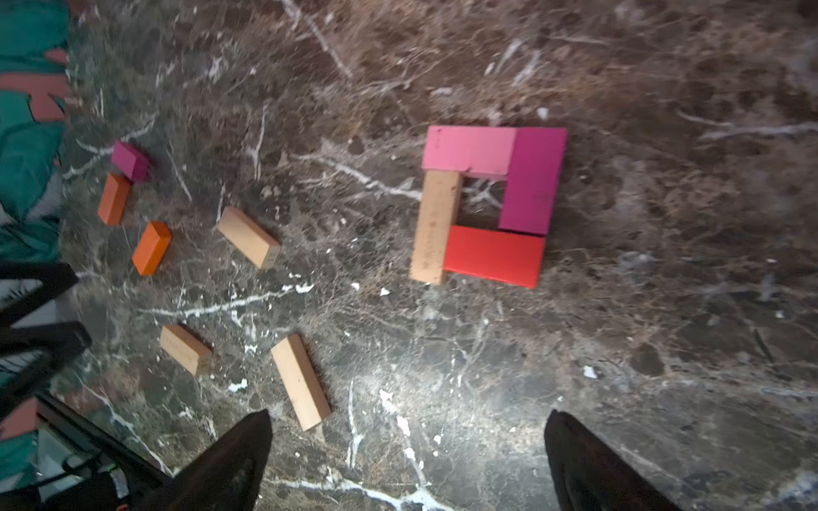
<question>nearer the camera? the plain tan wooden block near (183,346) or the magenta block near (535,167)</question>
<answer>Between the plain tan wooden block near (183,346) and the magenta block near (535,167), the one that comes first in depth is the magenta block.</answer>
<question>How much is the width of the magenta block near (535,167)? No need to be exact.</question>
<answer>The breadth of the magenta block near (535,167) is about 3 centimeters.</answer>
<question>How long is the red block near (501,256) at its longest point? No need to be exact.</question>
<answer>Along its longest axis, the red block near (501,256) measures 6 centimeters.</answer>
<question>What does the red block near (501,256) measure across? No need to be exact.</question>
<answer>To grasp the red block near (501,256), the gripper must open about 3 centimeters.</answer>
